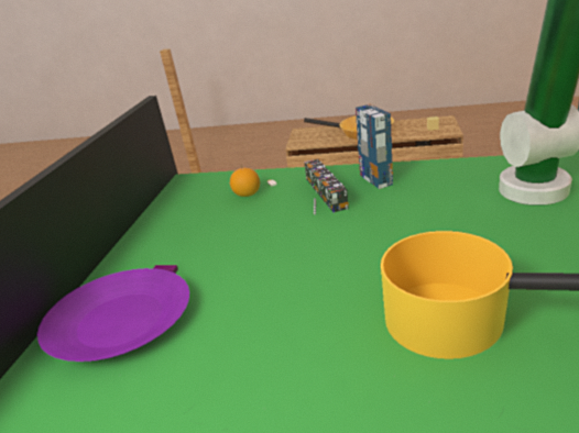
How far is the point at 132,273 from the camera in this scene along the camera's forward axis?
35.08 inches

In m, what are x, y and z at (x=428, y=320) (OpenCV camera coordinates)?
(0.173, 0.129, 0.608)

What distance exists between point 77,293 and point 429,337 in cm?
58.0

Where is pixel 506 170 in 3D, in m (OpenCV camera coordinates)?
(0.447, -0.094, 1.017)

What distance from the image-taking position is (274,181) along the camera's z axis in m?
1.20

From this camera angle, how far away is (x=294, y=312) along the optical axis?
76.2cm

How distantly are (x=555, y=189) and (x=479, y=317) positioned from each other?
0.46 m

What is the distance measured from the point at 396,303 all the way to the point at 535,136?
470 mm

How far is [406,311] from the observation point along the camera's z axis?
2.051ft

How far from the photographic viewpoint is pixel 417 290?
75.9cm

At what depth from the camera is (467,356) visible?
0.63m

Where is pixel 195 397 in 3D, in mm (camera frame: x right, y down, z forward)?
(-120, 232, 638)

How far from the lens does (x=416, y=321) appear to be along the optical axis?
620 mm

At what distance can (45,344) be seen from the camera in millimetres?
746

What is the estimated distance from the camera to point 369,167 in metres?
1.12
